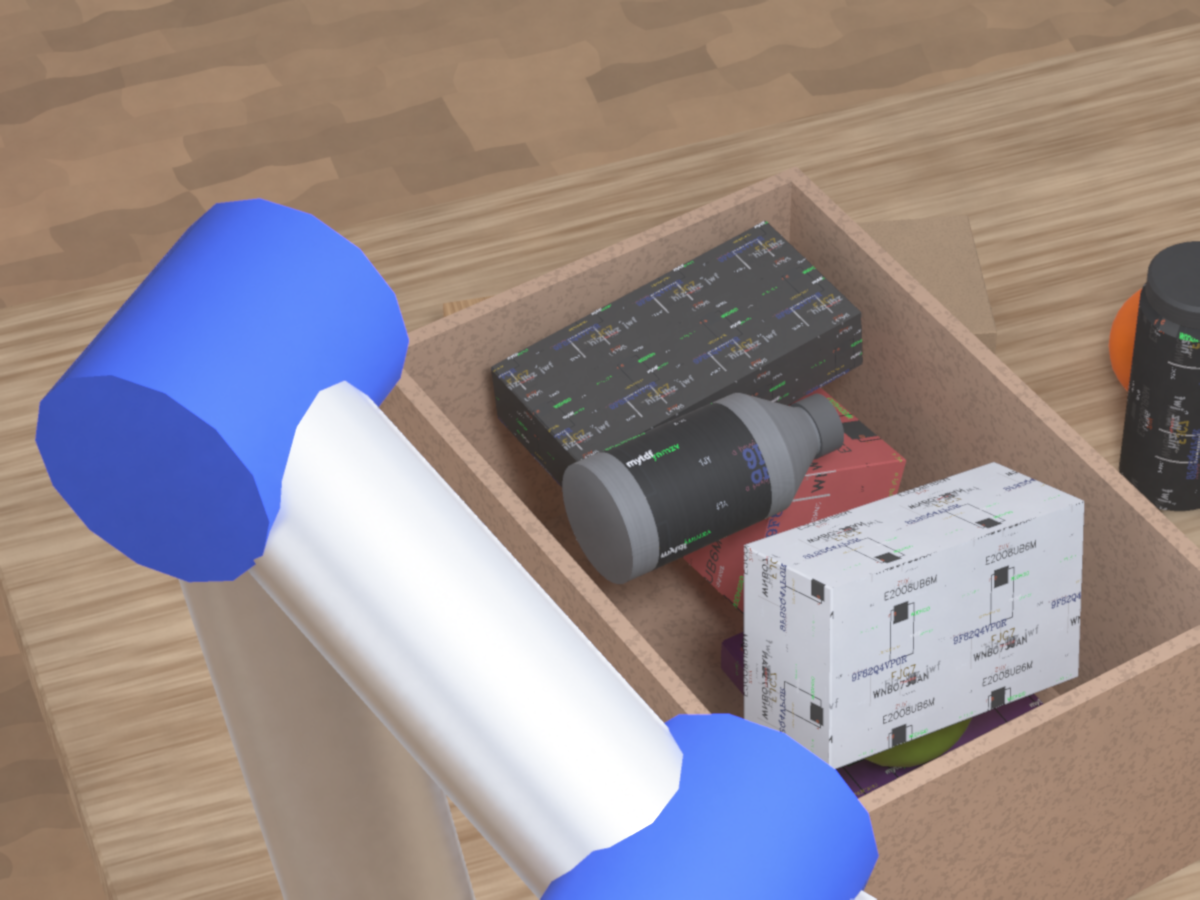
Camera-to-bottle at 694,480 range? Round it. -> About 1.9 m from the camera.
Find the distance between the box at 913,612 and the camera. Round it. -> Close to 1.8 m.
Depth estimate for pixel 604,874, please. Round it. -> About 1.3 m.
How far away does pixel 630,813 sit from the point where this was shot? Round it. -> About 1.3 m.
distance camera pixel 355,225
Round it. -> Depth: 2.3 m.
